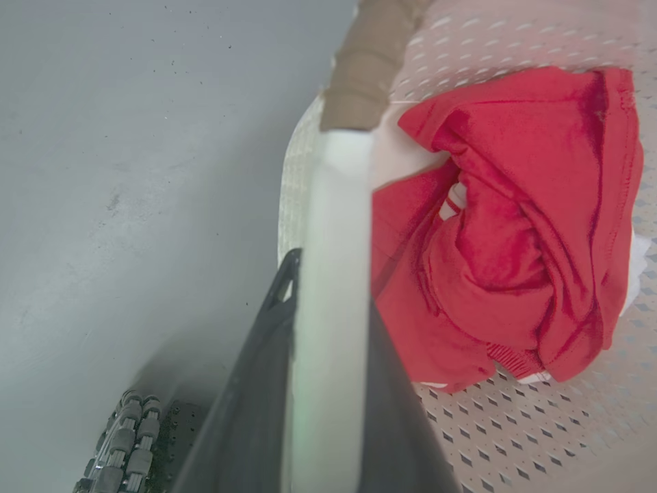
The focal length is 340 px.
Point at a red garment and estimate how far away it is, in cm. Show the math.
Pixel: (500, 279)
Edges: (505, 367), (508, 76)
Size in the image = √((508 − 505)² + (367 − 76)²) = 291 px
Physical size ≈ 19.4 cm
Distance from the camera = focal length × physical size ÷ size in the image = 340 × 19.4 ÷ 291 = 22.7 cm
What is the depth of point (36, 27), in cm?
33.3
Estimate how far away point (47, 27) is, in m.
0.34
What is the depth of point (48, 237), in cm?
37.1
